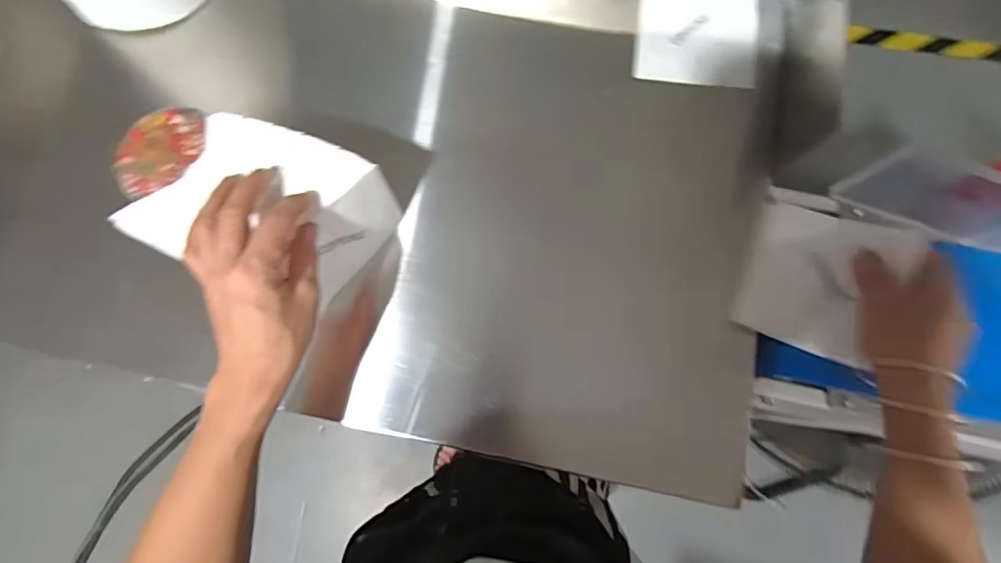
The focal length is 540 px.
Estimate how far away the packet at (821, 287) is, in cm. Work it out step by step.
Endpoints: (763, 206), (922, 258)
Physical size: about 15.2 cm
Size in pixels = sqrt((922 - 763)^2 + (258 - 206)^2) = 167 px
Depth = focal length * physical size / size in pixels = 540 * 15.2 / 167 = 49.1 cm
